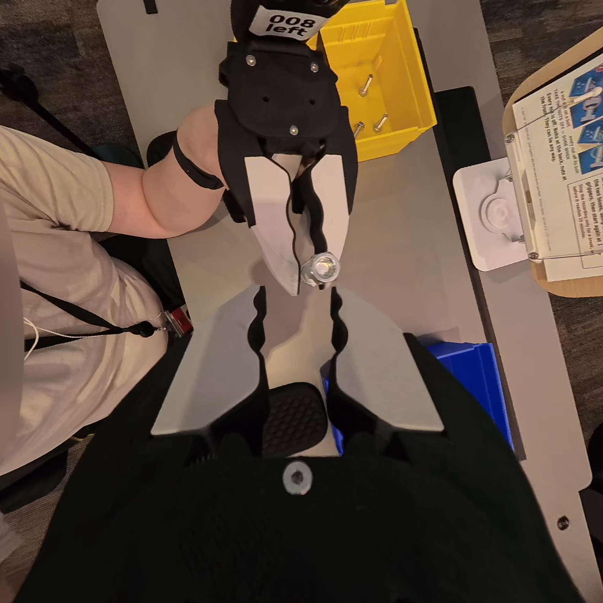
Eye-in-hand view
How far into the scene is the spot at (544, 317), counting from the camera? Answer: 57.4 centimeters
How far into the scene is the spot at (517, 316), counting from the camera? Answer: 56.4 centimeters
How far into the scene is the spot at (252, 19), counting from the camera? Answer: 12.9 centimeters
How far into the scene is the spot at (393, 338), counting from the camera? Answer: 9.3 centimeters
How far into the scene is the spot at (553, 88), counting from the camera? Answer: 35.7 centimeters
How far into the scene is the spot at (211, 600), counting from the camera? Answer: 3.7 centimeters
